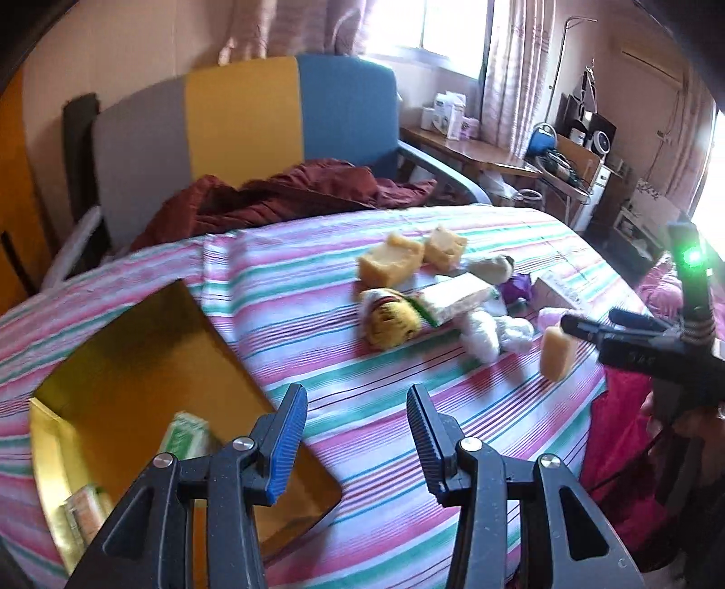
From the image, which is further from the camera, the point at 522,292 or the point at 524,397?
the point at 522,292

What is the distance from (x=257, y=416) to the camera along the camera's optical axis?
22.6 cm

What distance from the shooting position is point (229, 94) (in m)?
0.591

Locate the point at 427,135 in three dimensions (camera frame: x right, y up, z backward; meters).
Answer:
(0.320, 0.817, -1.036)

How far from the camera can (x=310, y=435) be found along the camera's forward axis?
219 mm

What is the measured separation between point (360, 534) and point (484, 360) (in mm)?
205

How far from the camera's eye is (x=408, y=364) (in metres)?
0.279

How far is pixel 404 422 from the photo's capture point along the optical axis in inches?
9.24

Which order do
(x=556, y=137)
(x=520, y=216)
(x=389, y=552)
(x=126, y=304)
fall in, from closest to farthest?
1. (x=389, y=552)
2. (x=126, y=304)
3. (x=520, y=216)
4. (x=556, y=137)

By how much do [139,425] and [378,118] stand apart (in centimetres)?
106.8

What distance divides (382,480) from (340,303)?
200 mm

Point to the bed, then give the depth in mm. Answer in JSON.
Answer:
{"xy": [316, 290], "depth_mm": 340}

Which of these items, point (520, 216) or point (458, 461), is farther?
point (520, 216)

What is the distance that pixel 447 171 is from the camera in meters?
0.750

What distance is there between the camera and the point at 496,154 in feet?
3.302

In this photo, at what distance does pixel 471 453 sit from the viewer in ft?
0.226

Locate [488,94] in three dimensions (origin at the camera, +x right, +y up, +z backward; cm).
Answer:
(70.3, 118.2, -99.5)

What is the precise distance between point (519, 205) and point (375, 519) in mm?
1308
